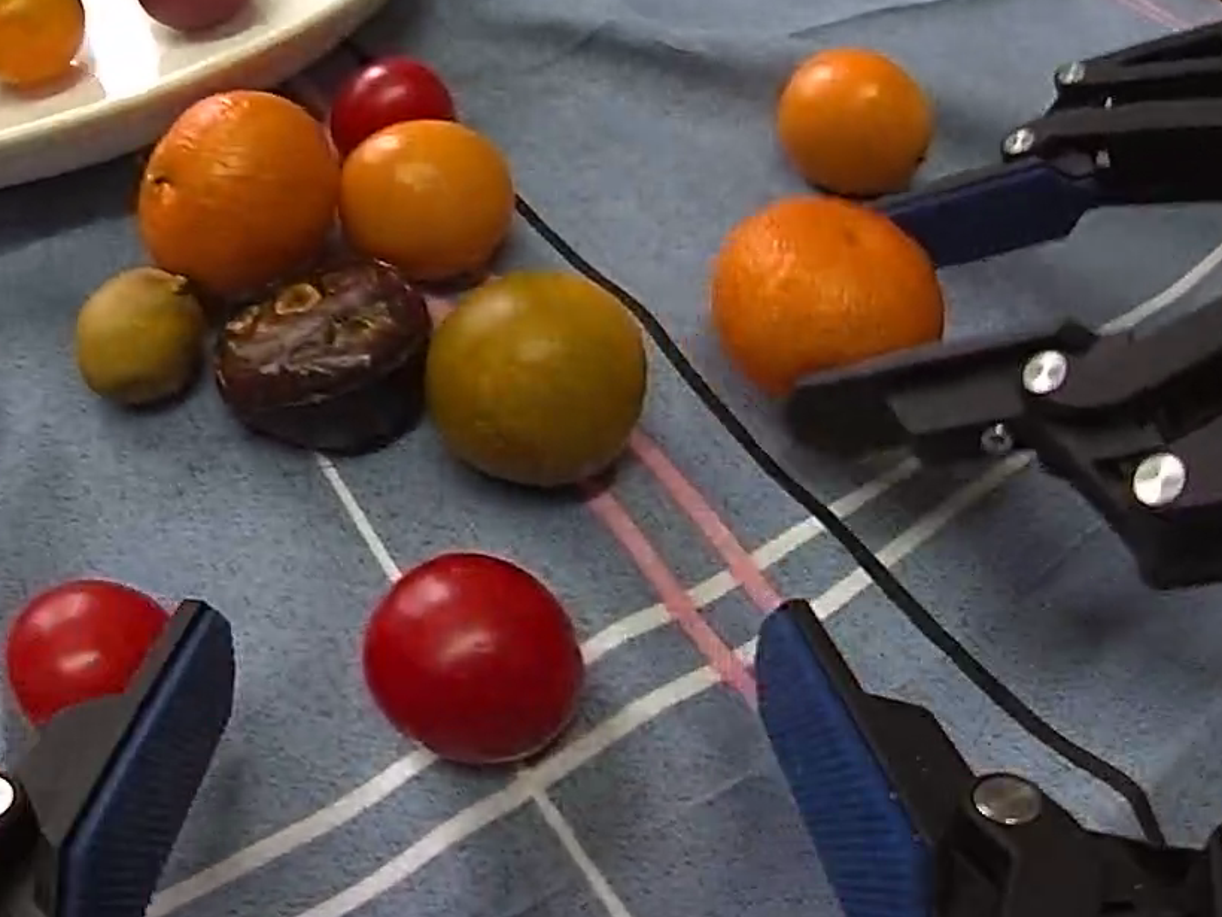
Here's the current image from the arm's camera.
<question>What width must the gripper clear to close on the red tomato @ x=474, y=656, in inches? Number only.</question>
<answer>1.2</answer>
